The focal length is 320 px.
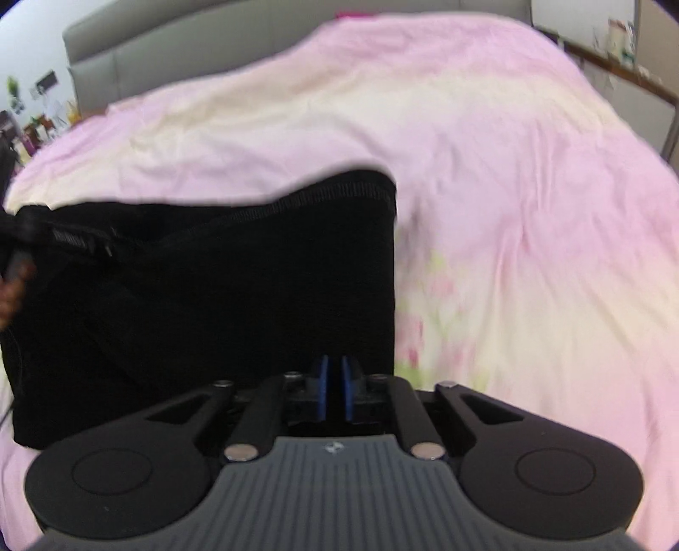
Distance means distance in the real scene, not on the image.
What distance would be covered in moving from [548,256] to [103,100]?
1.463 m

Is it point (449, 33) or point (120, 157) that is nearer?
point (120, 157)

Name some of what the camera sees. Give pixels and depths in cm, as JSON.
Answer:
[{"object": "ribbed waistband", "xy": [340, 191], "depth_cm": 19.9}]

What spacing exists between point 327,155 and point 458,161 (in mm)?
157

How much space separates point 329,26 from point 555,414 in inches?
33.16

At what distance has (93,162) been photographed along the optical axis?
20.11 inches

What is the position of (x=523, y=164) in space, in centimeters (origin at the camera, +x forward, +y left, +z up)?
(29.9, -21.6, 13.9)

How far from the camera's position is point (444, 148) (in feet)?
1.091

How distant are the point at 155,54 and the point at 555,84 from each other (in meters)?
1.224

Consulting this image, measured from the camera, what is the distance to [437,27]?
53.7 cm

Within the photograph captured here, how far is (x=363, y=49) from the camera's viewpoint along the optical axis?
498 millimetres

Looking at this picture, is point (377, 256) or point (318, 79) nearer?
point (377, 256)

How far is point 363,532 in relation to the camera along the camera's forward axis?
37 millimetres

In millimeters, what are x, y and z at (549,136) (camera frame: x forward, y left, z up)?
(334, -302, 210)

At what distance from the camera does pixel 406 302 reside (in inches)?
8.56

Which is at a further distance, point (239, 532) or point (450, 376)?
point (450, 376)

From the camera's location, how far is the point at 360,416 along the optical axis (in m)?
0.093

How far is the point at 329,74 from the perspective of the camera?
481mm
